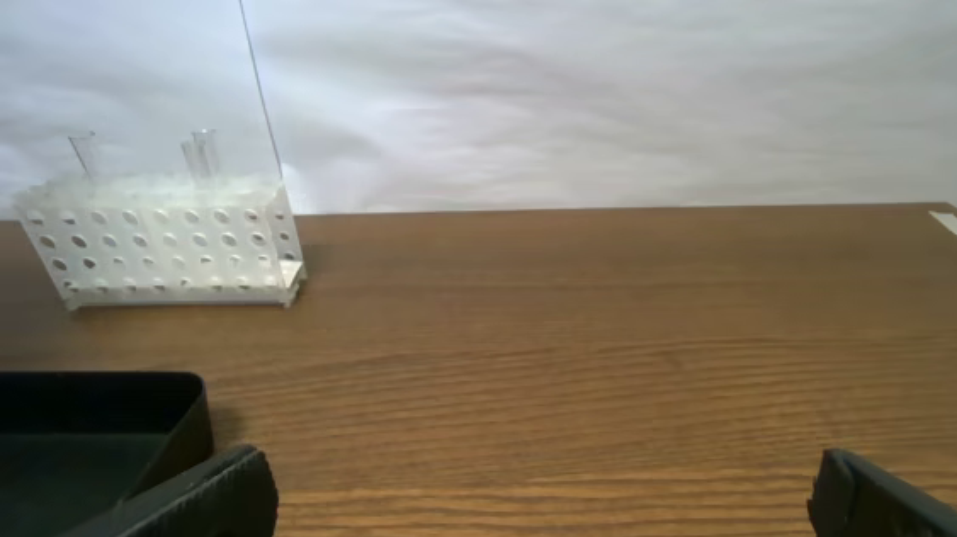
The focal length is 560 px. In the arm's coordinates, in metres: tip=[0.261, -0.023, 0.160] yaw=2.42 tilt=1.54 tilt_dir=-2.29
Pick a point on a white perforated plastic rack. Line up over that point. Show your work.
White perforated plastic rack: pixel (170, 252)
Where the gripper would land: below the picture
Gap right in the picture ≈ -0.295 m
Gap up in the picture ≈ 0.320 m
Picture right, in the arm's axes = (cos(yaw), sin(yaw)) = (cos(2.42), sin(2.42)) = (-0.751, 0.661)
Picture up, in the arm's axes = (-sin(yaw), cos(yaw)) = (-0.661, -0.751)
Move = gap right × picture right + gap up × picture up = -0.295 × (-0.751, 0.661) + 0.320 × (-0.661, -0.751) = (0.010, -0.435) m
Goal = tip + move = (0.261, -0.023) + (0.010, -0.435) = (0.271, -0.458) m
Distance to move = √(0.010² + (-0.435)²) = 0.435 m
Already lined up (within 0.02 m)? 0.435 ≥ 0.02, so no
